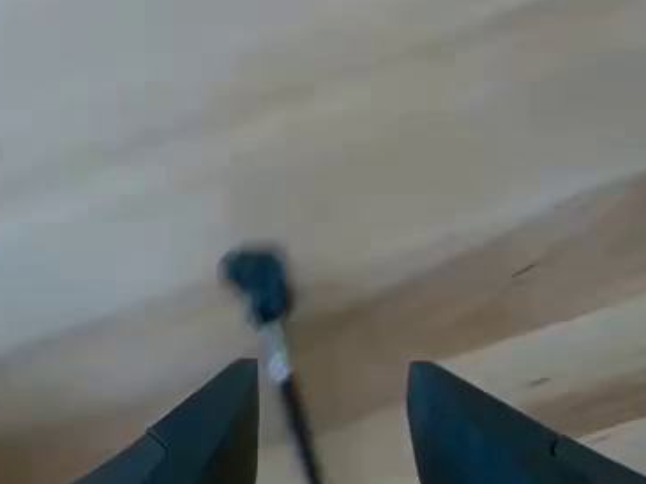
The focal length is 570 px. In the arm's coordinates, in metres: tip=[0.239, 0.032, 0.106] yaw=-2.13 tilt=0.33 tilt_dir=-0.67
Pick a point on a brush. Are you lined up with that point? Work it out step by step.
Brush: at (285, 373)
Spot straight below the gripper: (306, 336)
Error right in the image ≈ -0.008 m
Error up in the image ≈ -0.015 m
Image right, in the arm's axes = (cos(yaw), sin(yaw)) = (cos(-2.13), sin(-2.13)) = (-0.531, -0.848)
Image up, in the arm's axes = (-sin(yaw), cos(yaw)) = (0.848, -0.531)
Move = error right × image right + error up × image up = -0.008 × (-0.531, -0.848) + (-0.015) × (0.848, -0.531) = (-0.008, 0.015) m
Goal = tip + move = (0.239, 0.032) + (-0.008, 0.015) = (0.231, 0.047) m
Distance to move = √((-0.008)² + 0.015²) = 0.017 m
Lined up (within 0.02 m)? 0.017 < 0.02, so yes
